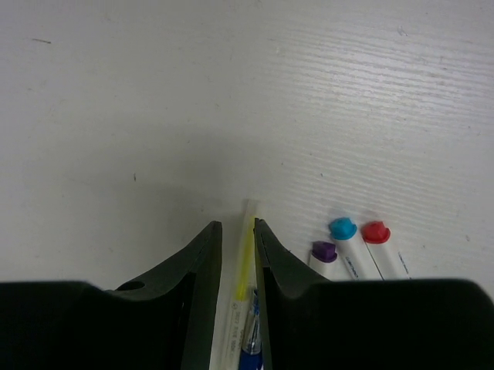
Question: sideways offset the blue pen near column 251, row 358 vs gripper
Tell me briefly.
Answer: Roughly 0.6 centimeters right for the blue pen near column 251, row 358.

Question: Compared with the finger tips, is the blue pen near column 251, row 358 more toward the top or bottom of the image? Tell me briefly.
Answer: The blue pen near column 251, row 358 is nearer the bottom of the image than the finger tips.

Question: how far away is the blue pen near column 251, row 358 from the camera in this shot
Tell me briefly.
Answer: Estimated at 16.9 centimeters.

